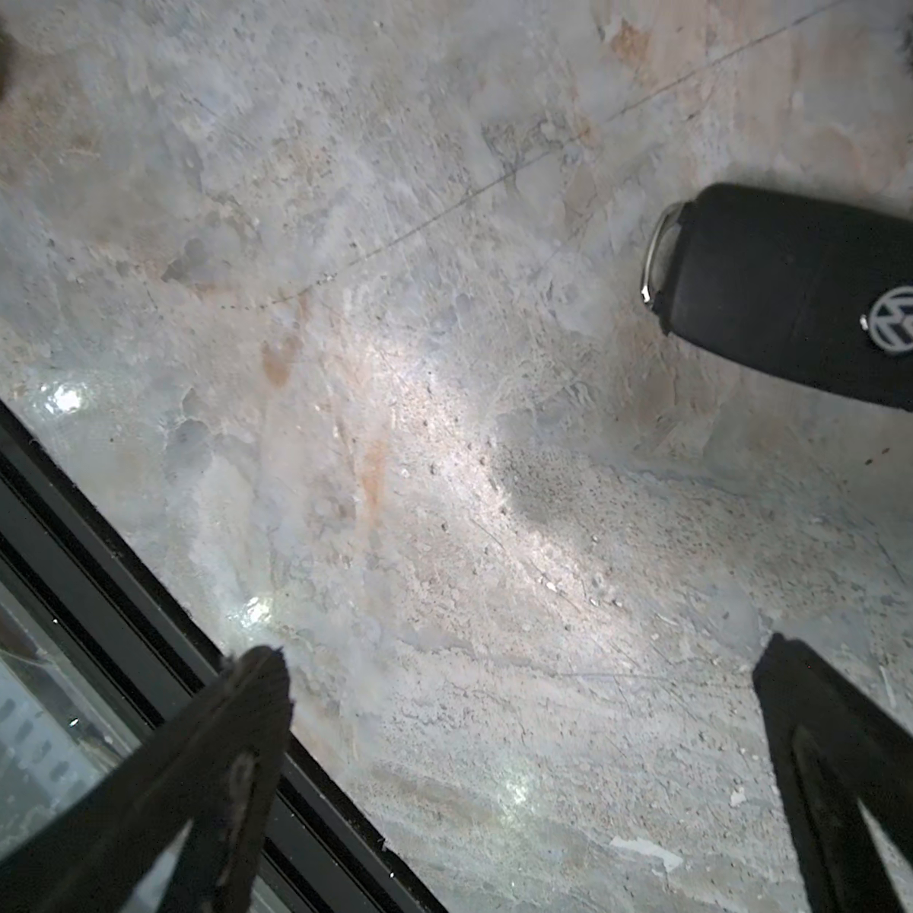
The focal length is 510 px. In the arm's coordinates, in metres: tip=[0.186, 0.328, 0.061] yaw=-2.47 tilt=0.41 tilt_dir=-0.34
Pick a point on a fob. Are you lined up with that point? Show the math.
Fob: at (835, 296)
Going straight down, the gripper lands at: (556, 614)
Gap right in the picture ≈ 0.061 m
Gap up in the picture ≈ 0.080 m
Picture right, in the arm's axes = (cos(yaw), sin(yaw)) = (cos(-2.47), sin(-2.47)) = (-0.783, -0.622)
Picture up, in the arm's axes = (-sin(yaw), cos(yaw)) = (0.622, -0.783)
Move = gap right × picture right + gap up × picture up = 0.061 × (-0.783, -0.622) + 0.080 × (0.622, -0.783) = (0.002, -0.101) m
Target = tip + move = (0.186, 0.328) + (0.002, -0.101) = (0.188, 0.227) m
Length of the move = √(0.002² + (-0.101)²) = 0.101 m
Lined up (within 0.02 m)? 0.101 ≥ 0.02, so no
